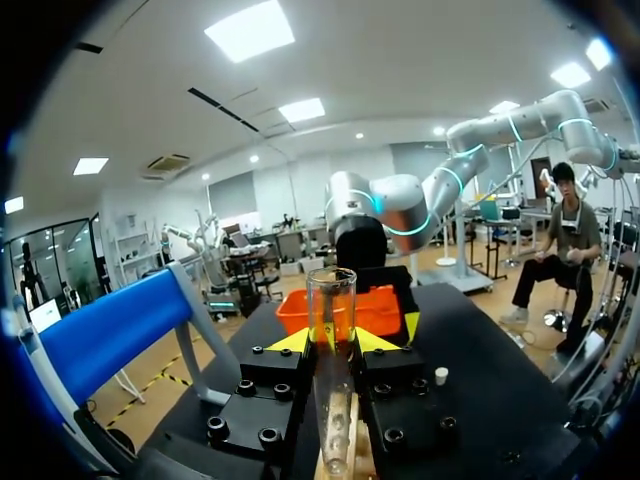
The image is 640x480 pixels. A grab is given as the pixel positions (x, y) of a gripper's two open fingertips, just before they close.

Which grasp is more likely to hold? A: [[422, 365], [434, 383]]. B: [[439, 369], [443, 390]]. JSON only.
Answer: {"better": "B", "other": "finger_hits_object"}

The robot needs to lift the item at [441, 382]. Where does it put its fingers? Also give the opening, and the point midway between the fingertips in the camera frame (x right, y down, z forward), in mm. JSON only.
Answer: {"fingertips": [[428, 378], [451, 380]], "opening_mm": 43, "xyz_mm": [185, 219, 276]}

